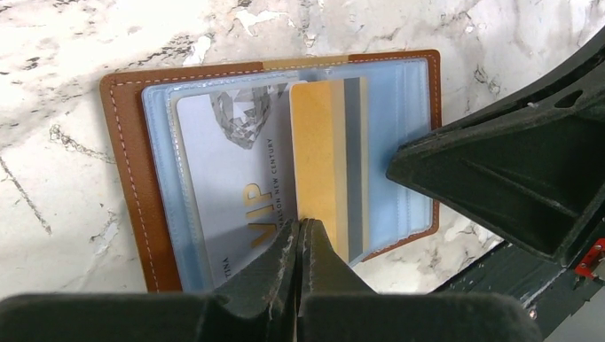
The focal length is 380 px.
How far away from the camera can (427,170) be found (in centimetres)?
16.7

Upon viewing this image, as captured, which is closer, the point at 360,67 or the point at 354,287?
the point at 354,287

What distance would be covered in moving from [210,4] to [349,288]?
0.114 meters

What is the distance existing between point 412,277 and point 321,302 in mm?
211

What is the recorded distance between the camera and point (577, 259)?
0.140 metres

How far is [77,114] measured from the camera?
0.128 m

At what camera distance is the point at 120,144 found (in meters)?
0.133

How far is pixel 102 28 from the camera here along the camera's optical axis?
0.128 metres

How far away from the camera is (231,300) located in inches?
2.85

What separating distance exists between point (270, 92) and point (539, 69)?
0.680ft

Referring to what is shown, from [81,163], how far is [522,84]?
0.255 m

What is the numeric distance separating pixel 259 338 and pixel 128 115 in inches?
4.23

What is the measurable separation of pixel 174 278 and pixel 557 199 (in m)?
0.149

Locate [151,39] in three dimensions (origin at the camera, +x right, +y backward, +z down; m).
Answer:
(-0.052, -0.135, -0.045)

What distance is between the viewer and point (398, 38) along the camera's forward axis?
0.189 metres

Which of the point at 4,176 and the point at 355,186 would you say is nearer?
the point at 4,176

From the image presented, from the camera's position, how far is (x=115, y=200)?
0.139m

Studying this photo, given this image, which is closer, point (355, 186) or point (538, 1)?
point (355, 186)

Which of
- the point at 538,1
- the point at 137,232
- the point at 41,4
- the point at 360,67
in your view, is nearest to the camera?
the point at 41,4

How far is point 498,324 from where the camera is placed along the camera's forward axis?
1.23 inches

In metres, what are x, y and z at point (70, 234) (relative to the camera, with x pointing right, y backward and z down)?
(-0.078, -0.133, 0.022)

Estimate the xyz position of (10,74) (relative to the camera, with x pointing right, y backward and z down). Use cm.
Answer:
(-8.6, -11.8, -2.8)

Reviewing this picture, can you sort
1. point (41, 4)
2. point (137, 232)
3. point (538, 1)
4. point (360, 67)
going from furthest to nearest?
point (538, 1)
point (360, 67)
point (137, 232)
point (41, 4)
